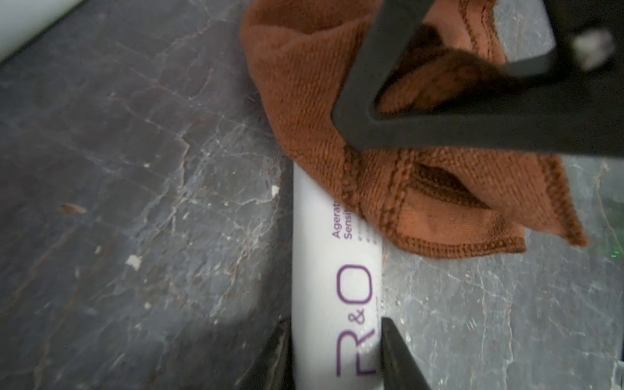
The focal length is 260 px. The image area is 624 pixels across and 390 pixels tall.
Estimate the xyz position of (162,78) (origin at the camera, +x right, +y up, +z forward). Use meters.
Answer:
(-0.060, 0.044, 0.109)

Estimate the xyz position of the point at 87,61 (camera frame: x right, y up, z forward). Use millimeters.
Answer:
(-83, 47, 103)

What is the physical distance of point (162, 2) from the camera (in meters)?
0.117

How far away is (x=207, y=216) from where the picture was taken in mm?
102

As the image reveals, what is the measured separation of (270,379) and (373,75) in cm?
8.2

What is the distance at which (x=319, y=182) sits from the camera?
0.096m

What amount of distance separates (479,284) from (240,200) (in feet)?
0.418

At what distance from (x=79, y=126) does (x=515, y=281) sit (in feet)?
0.702

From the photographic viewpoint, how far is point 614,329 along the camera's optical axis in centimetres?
15.5

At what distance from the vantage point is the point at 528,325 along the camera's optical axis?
13.5 cm

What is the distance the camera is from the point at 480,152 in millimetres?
74

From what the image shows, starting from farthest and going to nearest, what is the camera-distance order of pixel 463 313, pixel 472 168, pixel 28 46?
pixel 463 313 > pixel 28 46 > pixel 472 168

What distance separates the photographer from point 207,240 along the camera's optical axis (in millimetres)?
100

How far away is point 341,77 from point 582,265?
0.204m

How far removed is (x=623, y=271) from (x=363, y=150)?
0.235 meters

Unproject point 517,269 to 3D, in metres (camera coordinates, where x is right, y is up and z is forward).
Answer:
(0.120, -0.041, 0.142)

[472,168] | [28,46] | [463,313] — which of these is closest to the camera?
[472,168]

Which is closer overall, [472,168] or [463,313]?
[472,168]

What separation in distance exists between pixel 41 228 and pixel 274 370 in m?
0.084

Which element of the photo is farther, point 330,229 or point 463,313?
point 463,313

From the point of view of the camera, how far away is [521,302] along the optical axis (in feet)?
0.451

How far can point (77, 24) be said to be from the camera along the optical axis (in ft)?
0.345
